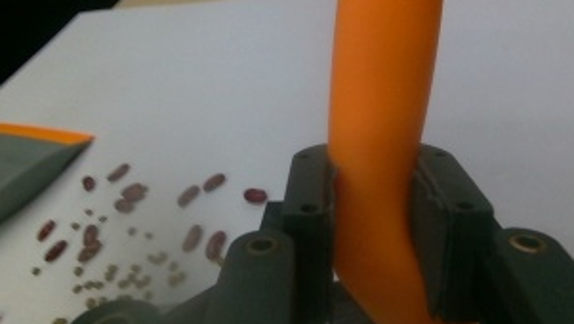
Question: If you stretched a string from the point at (569, 275) straight to the point at (50, 157), how long would it be? Use a full sentence.
Answer: The estimated distance from the point at (50, 157) to the point at (569, 275) is 36.6 cm.

Question: depth of the point at (464, 105)
Use a full sentence.
Answer: Looking through the camera, the point at (464, 105) is about 22.6 cm away.

Question: At what distance from the camera does the point at (42, 25) appear? Use a full sentence.
Answer: The distance between the lens and the point at (42, 25) is 93.6 cm.

Question: Give the depth of the point at (349, 100) relative to the camera. Use a full sentence.
Answer: By my estimate, the point at (349, 100) is 8.1 cm from the camera.

